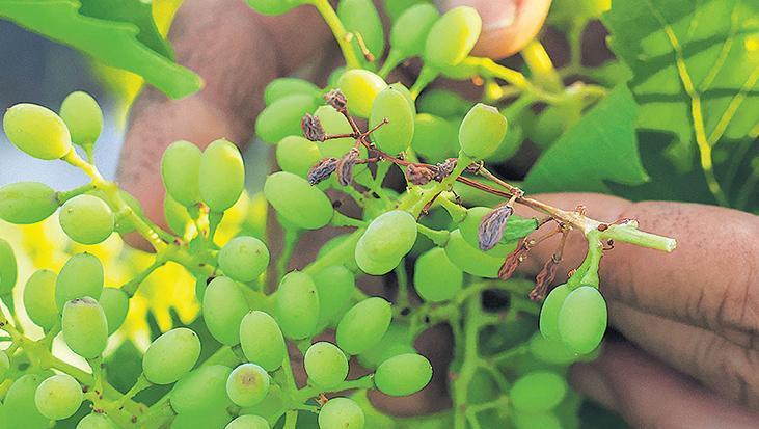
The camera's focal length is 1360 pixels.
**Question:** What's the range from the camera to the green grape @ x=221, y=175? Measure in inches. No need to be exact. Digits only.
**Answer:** 9

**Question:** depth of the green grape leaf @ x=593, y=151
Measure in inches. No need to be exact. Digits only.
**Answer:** 10

